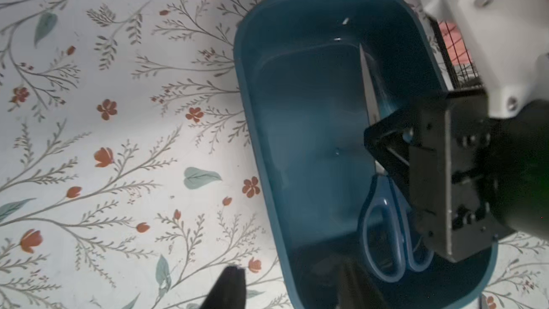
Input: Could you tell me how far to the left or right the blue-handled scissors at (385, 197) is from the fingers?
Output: Just about 7.3 centimetres to the right.
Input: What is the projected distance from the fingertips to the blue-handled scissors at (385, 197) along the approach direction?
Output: 10.2 centimetres along the approach axis.
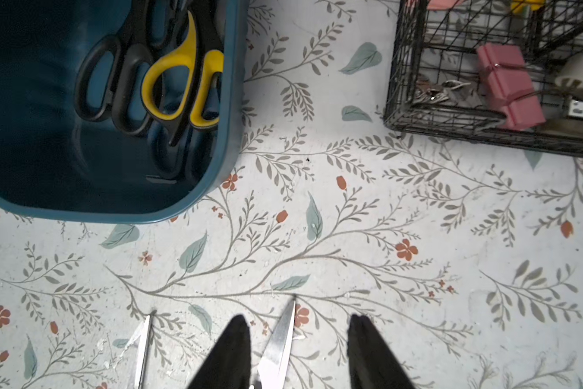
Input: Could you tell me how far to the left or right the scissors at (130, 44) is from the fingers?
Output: Just about 13.7 centimetres to the left.
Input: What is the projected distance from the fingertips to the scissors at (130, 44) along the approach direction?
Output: 17.8 centimetres along the approach axis.
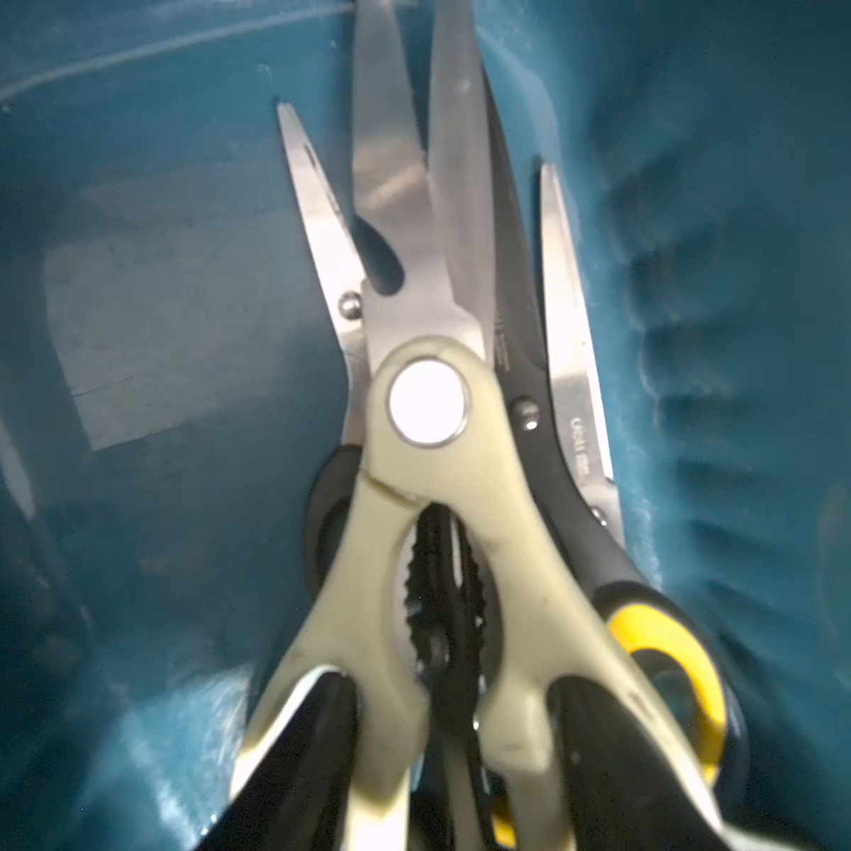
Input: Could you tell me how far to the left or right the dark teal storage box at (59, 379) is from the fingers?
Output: Just about 7.4 centimetres to the left.
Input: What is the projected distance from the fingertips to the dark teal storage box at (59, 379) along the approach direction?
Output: 2.1 centimetres along the approach axis.
